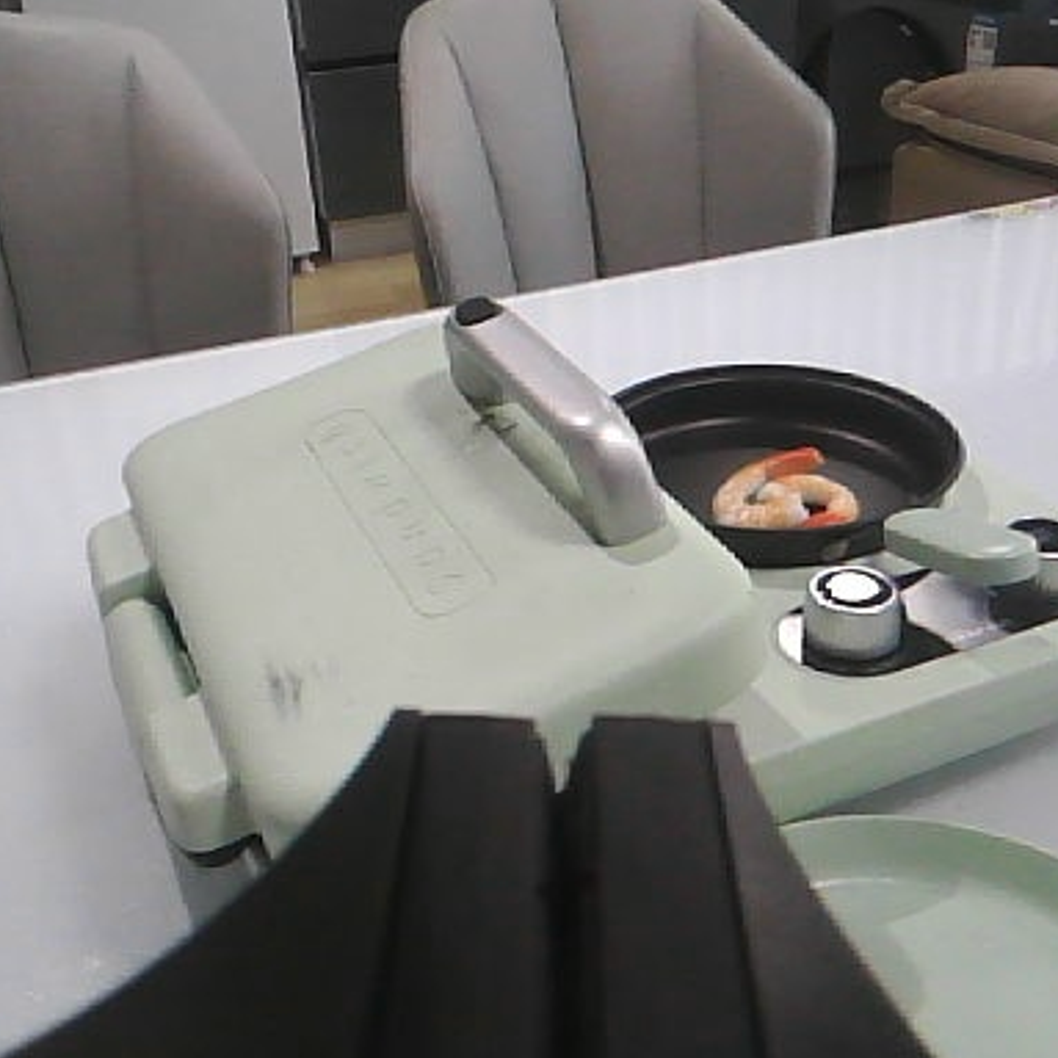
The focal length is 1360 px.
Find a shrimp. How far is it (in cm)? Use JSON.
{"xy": [774, 490], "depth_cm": 57.4}
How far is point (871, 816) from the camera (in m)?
0.490
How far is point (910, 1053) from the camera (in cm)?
7.5
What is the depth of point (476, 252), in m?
1.355
